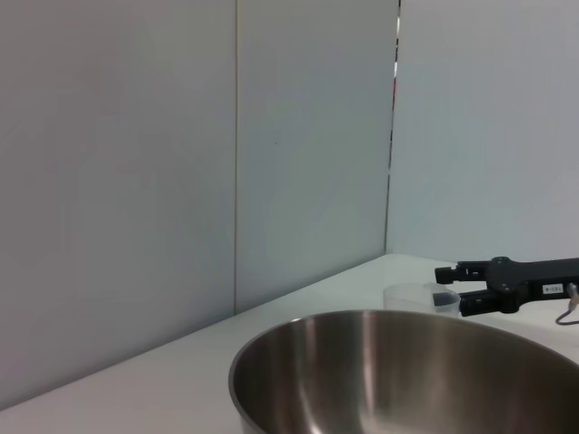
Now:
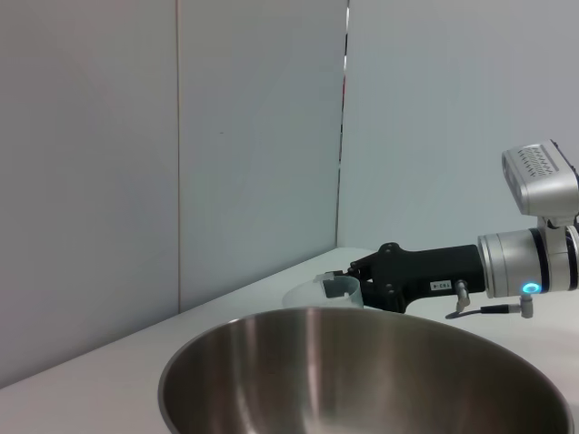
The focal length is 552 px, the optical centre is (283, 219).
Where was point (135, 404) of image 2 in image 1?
[200, 396]
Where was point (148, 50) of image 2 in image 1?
[212, 65]
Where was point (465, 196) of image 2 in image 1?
[518, 204]
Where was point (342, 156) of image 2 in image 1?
[392, 163]
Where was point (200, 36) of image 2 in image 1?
[259, 51]
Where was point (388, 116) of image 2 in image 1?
[440, 124]
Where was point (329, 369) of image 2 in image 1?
[384, 370]
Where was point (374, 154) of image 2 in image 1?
[425, 162]
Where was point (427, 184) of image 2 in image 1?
[479, 192]
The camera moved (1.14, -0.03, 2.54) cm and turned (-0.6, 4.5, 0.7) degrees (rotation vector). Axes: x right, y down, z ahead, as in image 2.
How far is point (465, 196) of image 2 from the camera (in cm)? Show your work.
Same point in image 1: (518, 204)
Lens distortion: small
Corrected for the turn = (518, 204) rotated by (0.6, -4.5, -0.7) degrees = (468, 196)
Shift in x = 468 − 465 = 3 px, too small to triangulate
Depth ≈ 86.2 cm
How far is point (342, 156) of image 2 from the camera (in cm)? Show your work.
Same point in image 1: (392, 163)
Lens distortion: small
Corrected for the turn = (392, 163) rotated by (0.6, -4.5, -0.7) degrees = (347, 157)
Shift in x = 347 − 342 = 5 px, too small to triangulate
Depth ≈ 96.1 cm
